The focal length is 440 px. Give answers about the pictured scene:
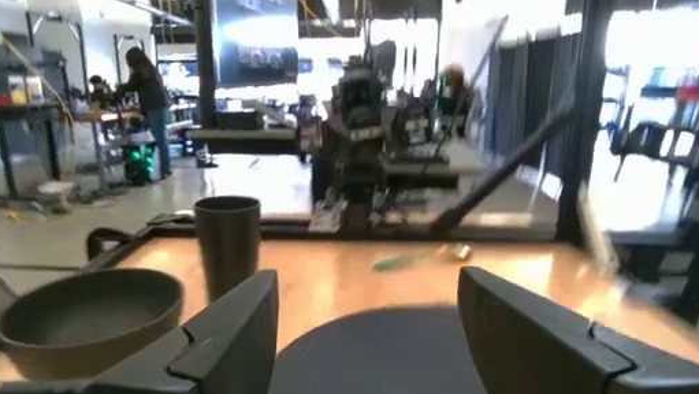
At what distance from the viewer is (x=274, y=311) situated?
0.096 meters

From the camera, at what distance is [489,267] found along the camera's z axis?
67.3 centimetres

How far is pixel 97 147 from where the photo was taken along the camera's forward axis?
461.5 centimetres

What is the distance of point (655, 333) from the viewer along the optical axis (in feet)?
1.630

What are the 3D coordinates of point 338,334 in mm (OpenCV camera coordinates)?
(-12, 148, 474)

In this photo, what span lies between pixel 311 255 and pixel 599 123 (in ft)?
1.681

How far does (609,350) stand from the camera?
66 millimetres

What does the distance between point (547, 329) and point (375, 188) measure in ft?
2.298

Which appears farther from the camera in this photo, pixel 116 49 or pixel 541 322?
pixel 116 49

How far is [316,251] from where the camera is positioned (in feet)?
2.377

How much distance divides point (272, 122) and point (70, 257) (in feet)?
8.074

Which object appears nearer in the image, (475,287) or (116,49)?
(475,287)

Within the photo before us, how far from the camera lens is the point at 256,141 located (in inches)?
46.90

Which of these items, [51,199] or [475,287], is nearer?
[475,287]

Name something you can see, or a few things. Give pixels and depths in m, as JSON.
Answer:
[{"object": "cup", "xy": [229, 241], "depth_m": 0.481}, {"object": "bowl", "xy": [89, 323], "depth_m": 0.421}, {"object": "mat", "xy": [382, 374], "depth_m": 0.409}, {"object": "spoon", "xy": [409, 261], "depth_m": 0.687}]

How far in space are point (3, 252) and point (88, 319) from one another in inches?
135.89

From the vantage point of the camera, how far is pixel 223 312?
7.8 cm

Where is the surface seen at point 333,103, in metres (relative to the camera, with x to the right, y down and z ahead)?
(-0.023, -0.128, 0.608)
